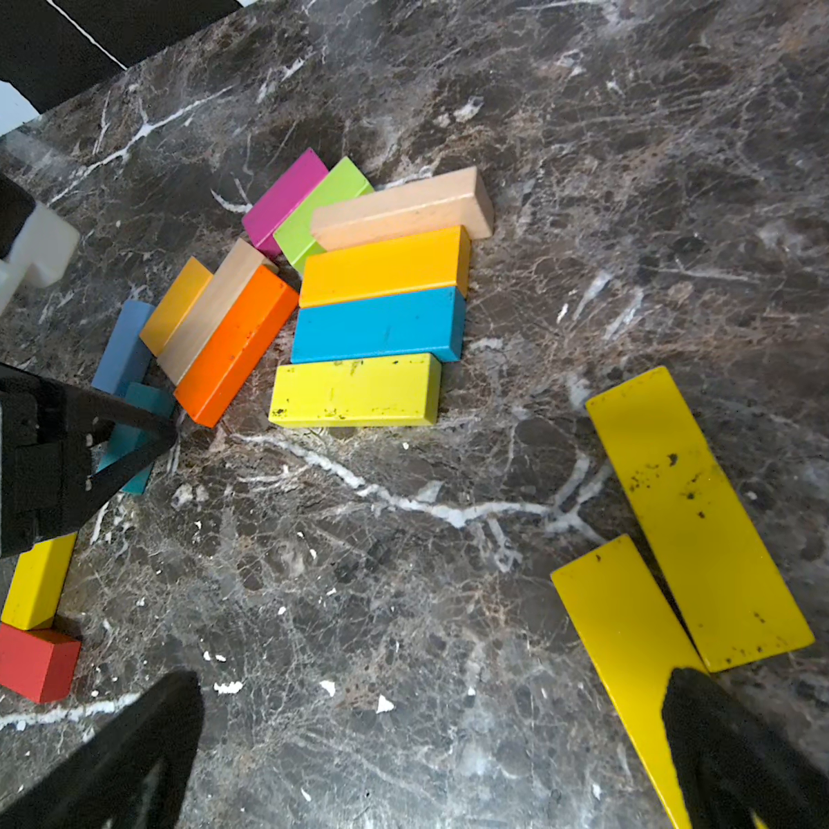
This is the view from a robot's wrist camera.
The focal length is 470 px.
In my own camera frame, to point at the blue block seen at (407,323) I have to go up.
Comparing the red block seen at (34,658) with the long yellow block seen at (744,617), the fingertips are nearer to the long yellow block.
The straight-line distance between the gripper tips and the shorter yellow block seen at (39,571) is 305 mm.
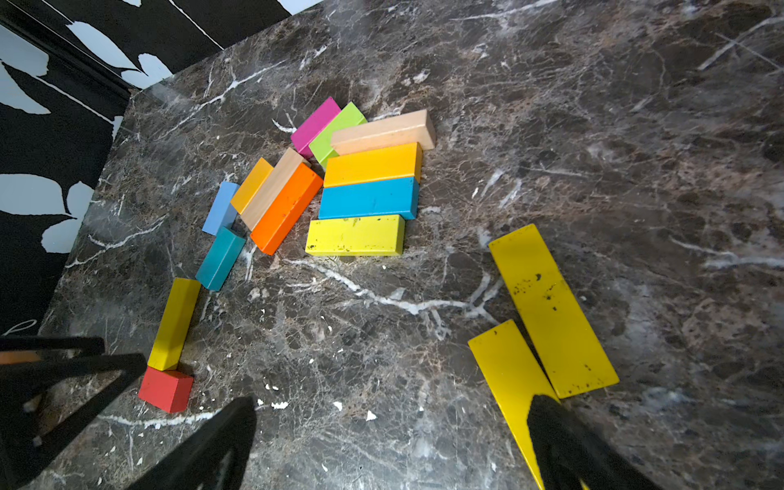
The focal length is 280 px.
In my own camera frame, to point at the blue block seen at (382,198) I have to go up.
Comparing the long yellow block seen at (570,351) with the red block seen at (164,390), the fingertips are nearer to the long yellow block.
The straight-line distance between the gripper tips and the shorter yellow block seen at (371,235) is 142 mm.
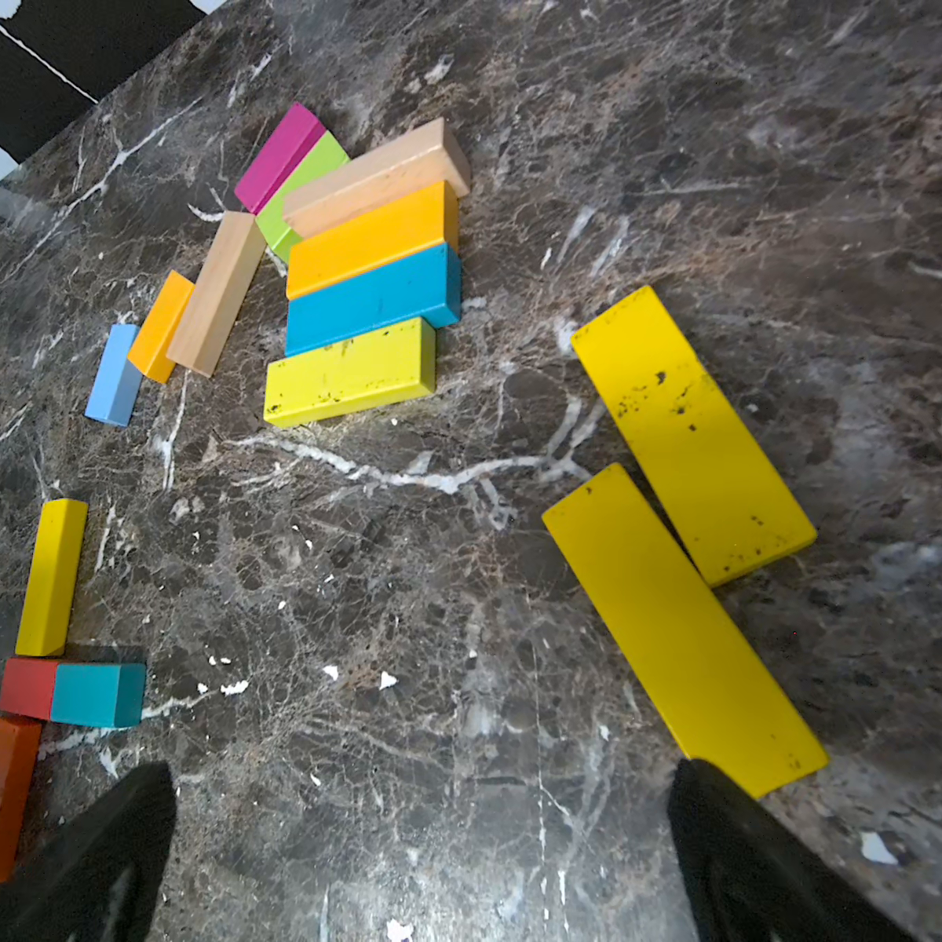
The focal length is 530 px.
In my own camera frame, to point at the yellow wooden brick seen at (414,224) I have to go up.
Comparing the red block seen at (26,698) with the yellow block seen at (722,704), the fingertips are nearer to the yellow block.
